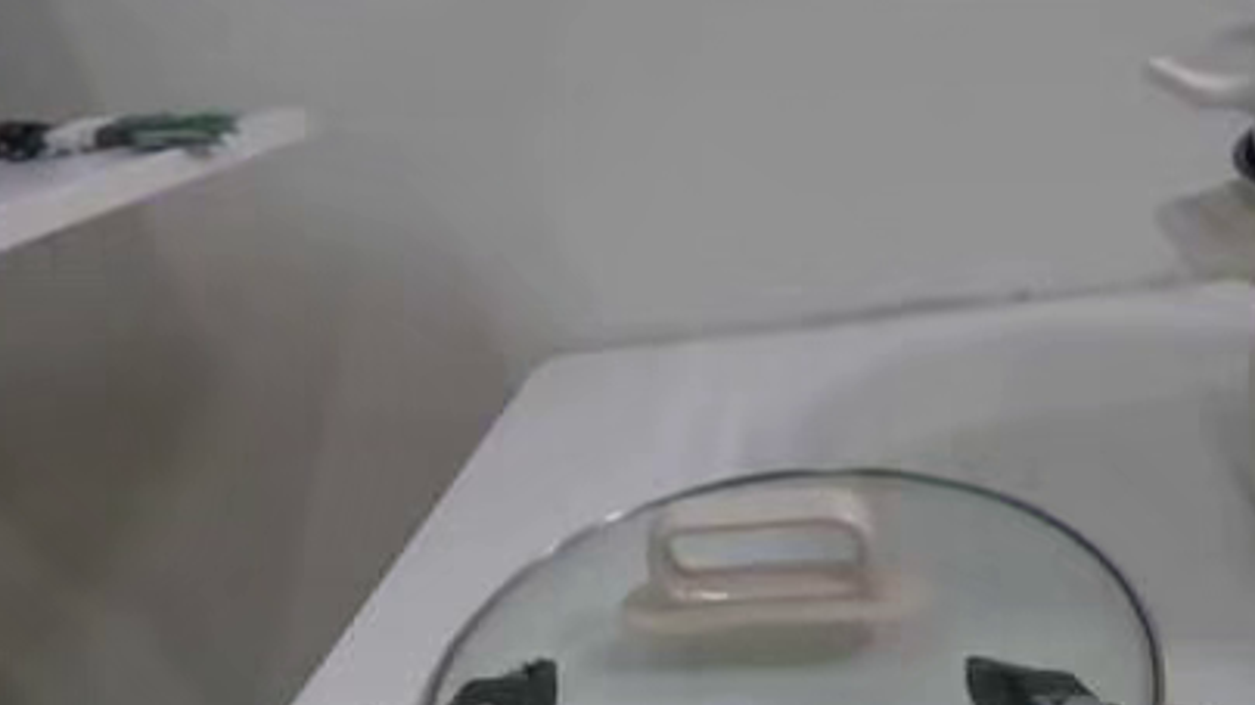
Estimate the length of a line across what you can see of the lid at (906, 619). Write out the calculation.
Actual size: about 28.7 cm
Endpoints: (469, 627), (1146, 615)
Apparent size = sqrt((1146 - 469)^2 + (627 - 615)^2) = 677 px
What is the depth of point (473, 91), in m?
0.713
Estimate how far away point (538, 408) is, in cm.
70.3
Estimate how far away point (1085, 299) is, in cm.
70.4
